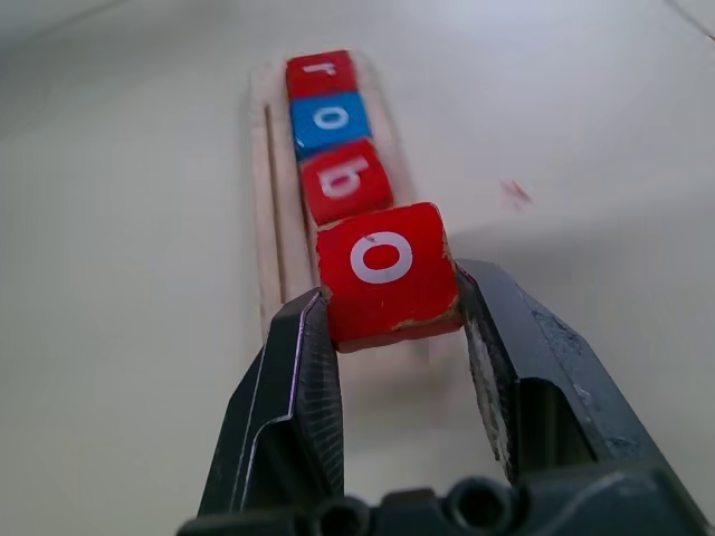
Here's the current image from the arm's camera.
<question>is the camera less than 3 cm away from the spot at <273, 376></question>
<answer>No.</answer>
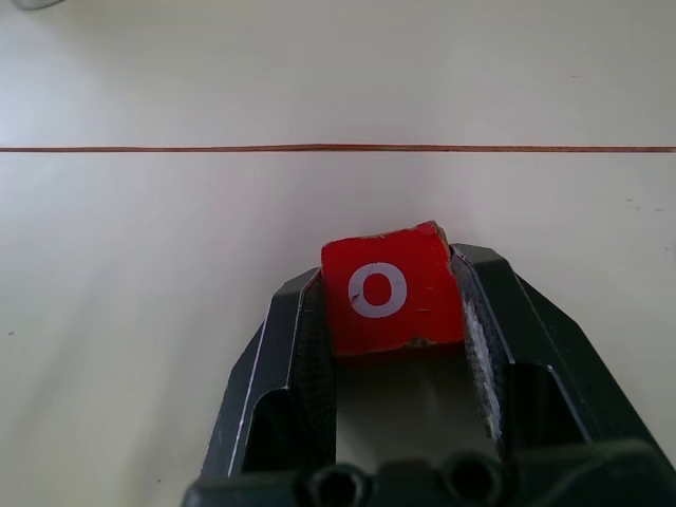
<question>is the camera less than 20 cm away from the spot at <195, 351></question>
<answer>Yes.</answer>
